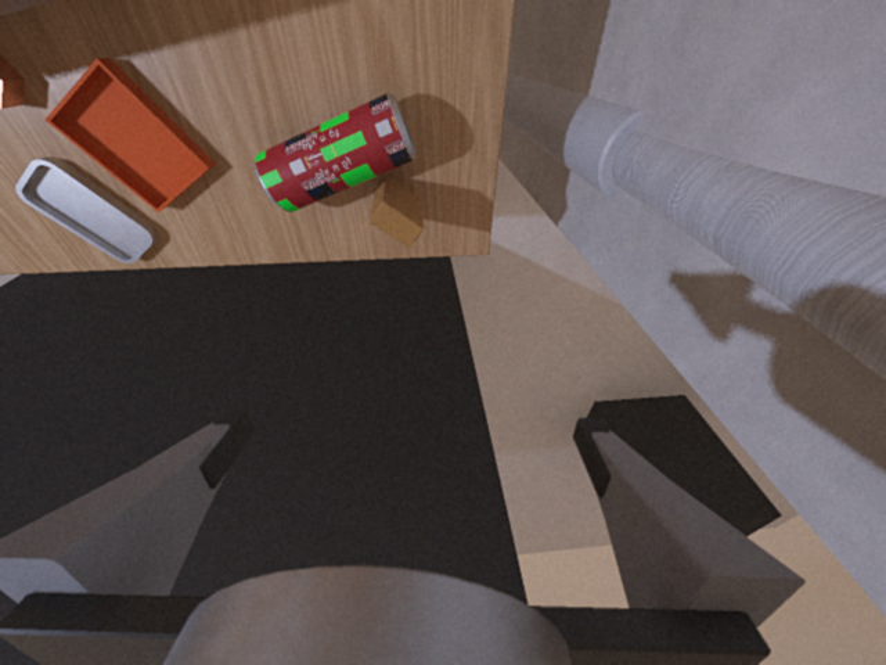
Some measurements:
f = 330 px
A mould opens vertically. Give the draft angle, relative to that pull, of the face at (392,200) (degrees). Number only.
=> 1
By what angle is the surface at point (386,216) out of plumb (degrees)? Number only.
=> 89
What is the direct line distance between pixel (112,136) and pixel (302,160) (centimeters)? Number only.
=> 17.7
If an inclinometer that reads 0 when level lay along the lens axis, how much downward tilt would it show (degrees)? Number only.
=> 49
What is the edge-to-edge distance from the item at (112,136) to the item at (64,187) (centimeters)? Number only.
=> 2.9
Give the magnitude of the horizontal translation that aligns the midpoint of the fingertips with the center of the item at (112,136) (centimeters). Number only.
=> 23.6
